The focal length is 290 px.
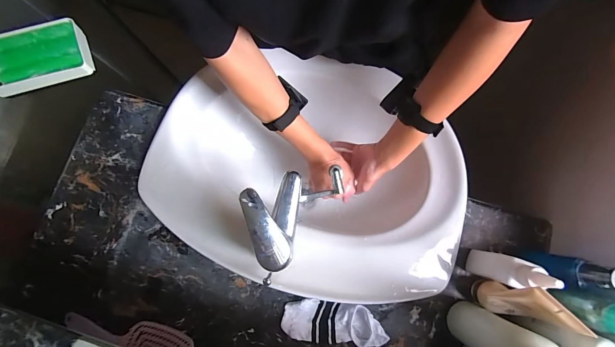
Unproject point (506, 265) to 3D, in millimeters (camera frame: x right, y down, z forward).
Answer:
(289, 133, 424)

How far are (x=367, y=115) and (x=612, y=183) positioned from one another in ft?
1.282

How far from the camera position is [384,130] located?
59.3cm

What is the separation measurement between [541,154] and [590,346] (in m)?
0.328

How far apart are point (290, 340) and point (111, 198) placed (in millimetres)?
408

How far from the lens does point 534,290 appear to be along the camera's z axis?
35.4cm

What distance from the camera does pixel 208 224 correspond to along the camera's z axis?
49.8 cm

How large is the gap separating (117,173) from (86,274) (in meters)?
0.181

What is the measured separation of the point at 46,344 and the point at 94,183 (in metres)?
0.278

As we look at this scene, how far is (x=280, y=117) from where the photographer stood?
1.522ft

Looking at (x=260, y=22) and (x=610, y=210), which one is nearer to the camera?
(x=260, y=22)

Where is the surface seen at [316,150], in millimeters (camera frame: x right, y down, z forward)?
(15, -42, 527)

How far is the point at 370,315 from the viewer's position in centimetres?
48.0

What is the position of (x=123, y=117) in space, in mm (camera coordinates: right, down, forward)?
(-357, -109, 566)

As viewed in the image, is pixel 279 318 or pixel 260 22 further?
pixel 279 318

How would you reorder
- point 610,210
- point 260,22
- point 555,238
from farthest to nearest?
1. point 555,238
2. point 610,210
3. point 260,22

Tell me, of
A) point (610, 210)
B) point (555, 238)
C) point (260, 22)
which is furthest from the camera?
point (555, 238)

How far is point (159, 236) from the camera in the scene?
521 millimetres

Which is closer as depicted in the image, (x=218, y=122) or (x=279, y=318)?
(x=279, y=318)

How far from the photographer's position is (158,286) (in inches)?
19.96

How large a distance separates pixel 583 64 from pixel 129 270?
2.809ft

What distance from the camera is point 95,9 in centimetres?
60.5

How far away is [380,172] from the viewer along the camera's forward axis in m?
0.512
